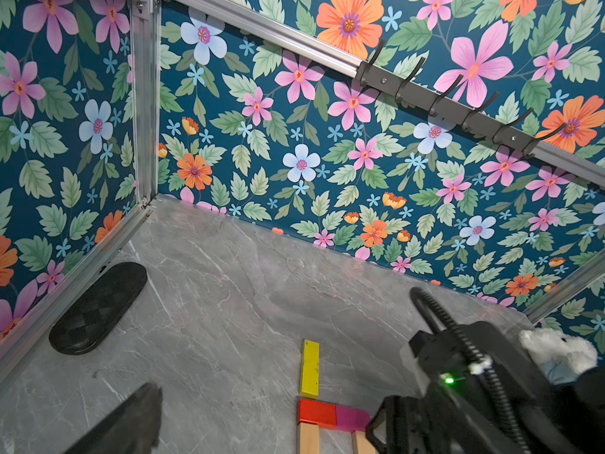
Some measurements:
Which way is the plain wood block seen at (307, 434) from the hand, and how far along each of the hand's axes? Roughly is fine.
13 millimeters to the right, then 317 millimeters down, then 167 millimeters forward.
